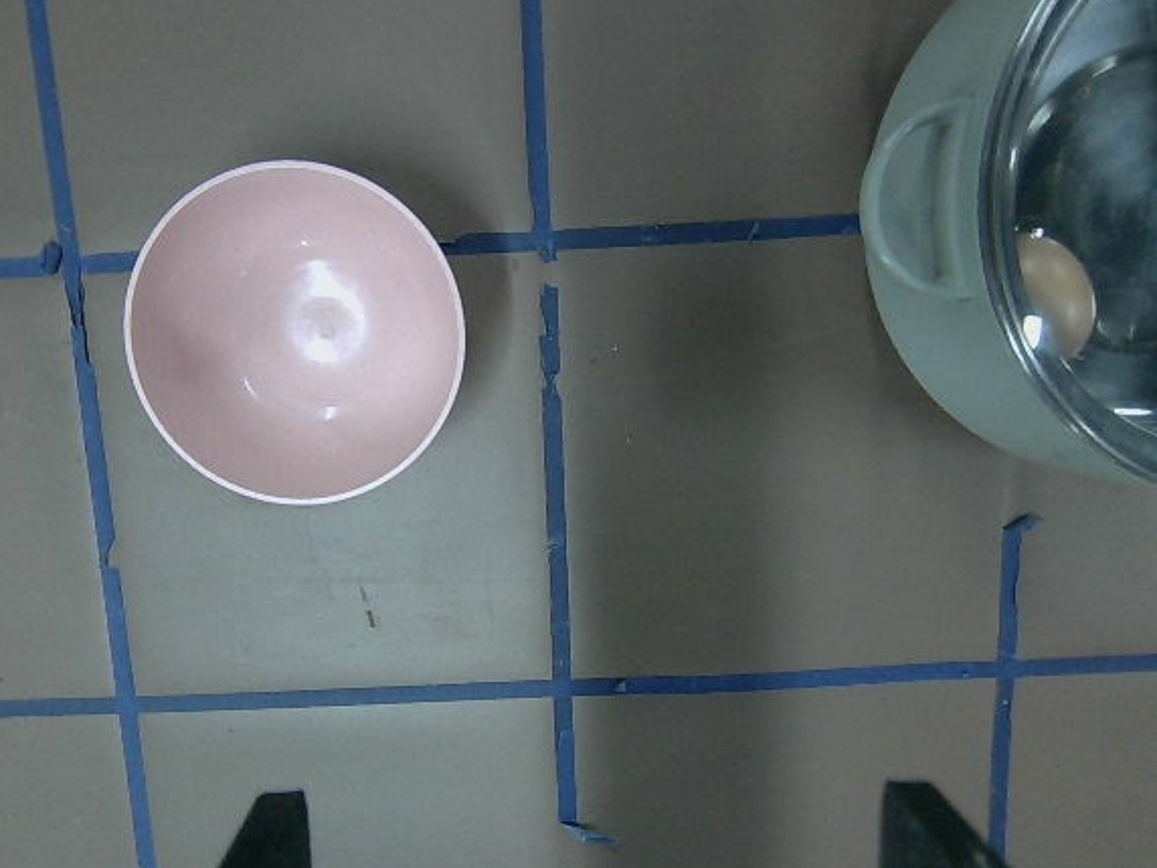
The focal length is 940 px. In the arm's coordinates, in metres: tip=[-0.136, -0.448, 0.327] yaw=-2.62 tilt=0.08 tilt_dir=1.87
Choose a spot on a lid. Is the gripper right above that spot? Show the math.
Lid: pixel (1069, 221)
Where the gripper would land: (550, 471)
Gap right in the picture ≈ 0.230 m
Gap up in the picture ≈ 0.121 m
Picture right, in the arm's axes = (cos(yaw), sin(yaw)) = (cos(-2.62), sin(-2.62)) = (-0.867, -0.498)
Picture up, in the arm's axes = (-sin(yaw), cos(yaw)) = (0.498, -0.867)
Move = gap right · picture right + gap up · picture up = 0.230 · (-0.867, -0.498) + 0.121 · (0.498, -0.867) = (-0.139, -0.219) m
Goal = tip + move = (-0.136, -0.448) + (-0.139, -0.219) = (-0.275, -0.667) m
Distance to move = √((-0.139)² + (-0.219)²) = 0.259 m
Lined up (within 0.02 m)? 0.259 ≥ 0.02, so no
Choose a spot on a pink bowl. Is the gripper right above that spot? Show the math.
Pink bowl: pixel (296, 322)
Where the gripper would land: (550, 471)
Gap right in the picture ≈ -0.127 m
Gap up in the picture ≈ 0.078 m
Picture right, in the arm's axes = (cos(yaw), sin(yaw)) = (cos(-2.62), sin(-2.62)) = (-0.867, -0.498)
Picture up, in the arm's axes = (-sin(yaw), cos(yaw)) = (0.498, -0.867)
Move = gap right · picture right + gap up · picture up = -0.127 · (-0.867, -0.498) + 0.078 · (0.498, -0.867) = (0.149, -0.004) m
Goal = tip + move = (-0.136, -0.448) + (0.149, -0.004) = (0.013, -0.452) m
Distance to move = √(0.149² + (-0.004)²) = 0.149 m
Lined up (within 0.02 m)? 0.149 ≥ 0.02, so no
